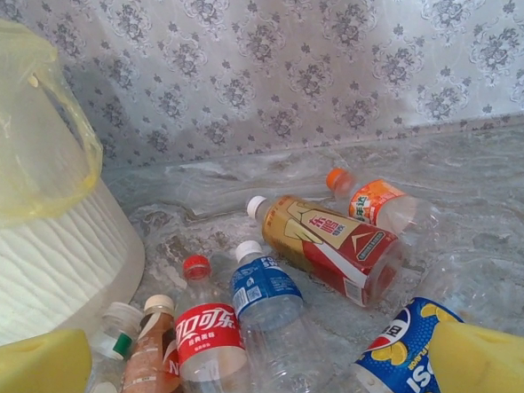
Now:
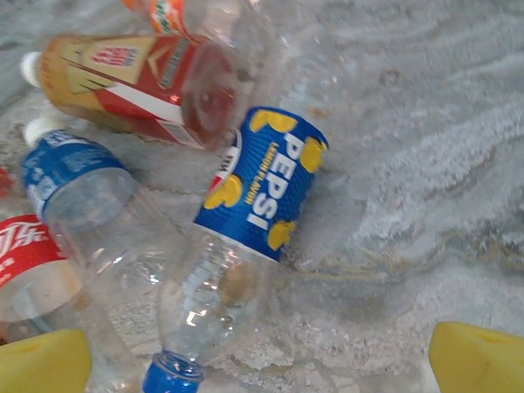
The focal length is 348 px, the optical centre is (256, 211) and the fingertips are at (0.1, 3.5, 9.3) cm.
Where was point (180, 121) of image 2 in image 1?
[362, 285]
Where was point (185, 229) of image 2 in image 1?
[334, 363]
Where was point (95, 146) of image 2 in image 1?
[287, 275]
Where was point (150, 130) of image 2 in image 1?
[327, 278]
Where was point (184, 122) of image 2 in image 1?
[364, 287]
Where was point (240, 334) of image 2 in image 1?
out of view
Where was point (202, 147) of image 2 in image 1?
[363, 305]
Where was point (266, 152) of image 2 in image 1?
[431, 336]
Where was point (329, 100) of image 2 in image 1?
[473, 307]
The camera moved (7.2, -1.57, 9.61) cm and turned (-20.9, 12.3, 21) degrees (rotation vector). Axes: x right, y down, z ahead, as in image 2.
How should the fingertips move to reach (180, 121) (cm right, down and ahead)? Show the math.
Match in image 1: (362, 285)
Lens distortion: small
Corrected for the turn = (362, 285) rotated by (20.9, -12.3, -21) degrees = (281, 130)
Disparity in x = 281 - 180 = 101 px
Pixels from centre = 281 - 256 = 25 px
Depth = (focal length * move right - pixels from centre * move ahead) / disparity = (348 * 7.2 - 25 * 9.61) / 101 = (2505.6 - 240.25) / 101 = 2265.35 / 101 = 22.4 cm
Right of the camera = (x - centre x) * depth / focal length = (180 - 256) * 22.4 / 348 = -4.9 cm
Down from the camera = (y - centre y) * depth / focal length = (121 - 211) * 22.4 / 348 = -5.8 cm
From the fingertips = (right, down, depth) - fingertips = (-4.9, -5.8, 22.4) - (0.1, 3.5, 9.3) = (-5.0, -9.3, 13.1) cm
Between the fingers? no
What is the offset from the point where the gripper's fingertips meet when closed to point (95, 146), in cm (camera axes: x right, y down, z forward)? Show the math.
Match in image 1: (287, 275)
Lens distortion: small
Corrected for the turn = (287, 275) rotated by (20.9, -12.3, -21) degrees = (210, 147)
Disparity in x = 210 - 95 = 115 px
Pixels from centre = 210 - 256 = -46 px
Depth = (focal length * move right - pixels from centre * move ahead) / disparity = (348 * 7.2 - (-46) * 9.61) / 115 = (2505.6 - (-442.06)) / 115 = 2947.66 / 115 = 25.6 cm
Right of the camera = (x - centre x) * depth / focal length = (95 - 256) * 25.6 / 348 = -11.8 cm
Down from the camera = (y - centre y) * depth / focal length = (146 - 211) * 25.6 / 348 = -4.8 cm
From the fingertips = (right, down, depth) - fingertips = (-11.8, -4.8, 25.6) - (0.1, 3.5, 9.3) = (-11.9, -8.3, 16.3) cm
Between the fingers? no
